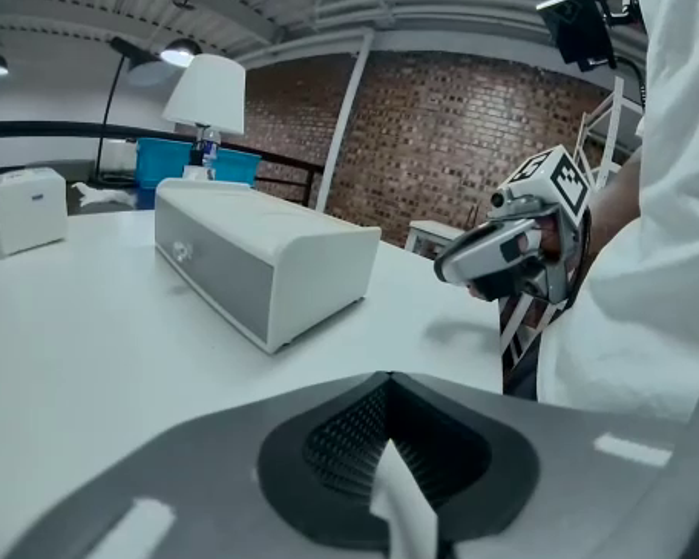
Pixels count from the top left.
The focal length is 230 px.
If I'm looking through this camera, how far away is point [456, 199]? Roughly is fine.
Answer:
The depth is 153 centimeters.
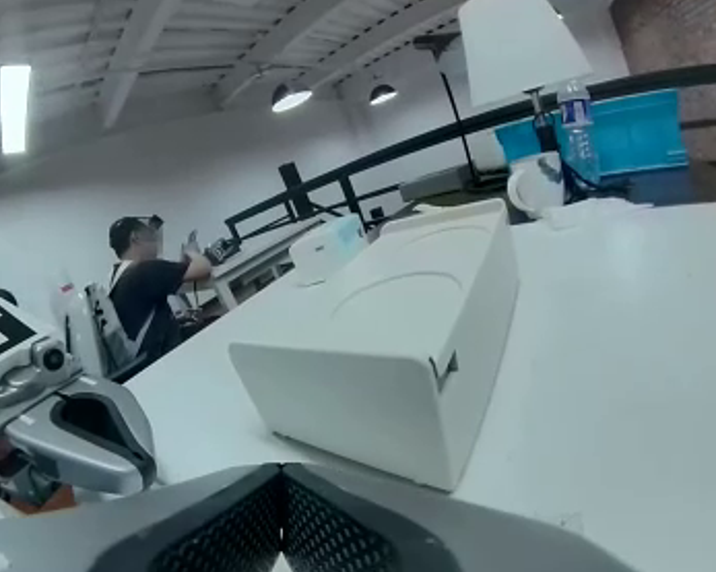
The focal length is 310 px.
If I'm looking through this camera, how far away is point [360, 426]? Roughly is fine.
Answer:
The depth is 16 centimeters.
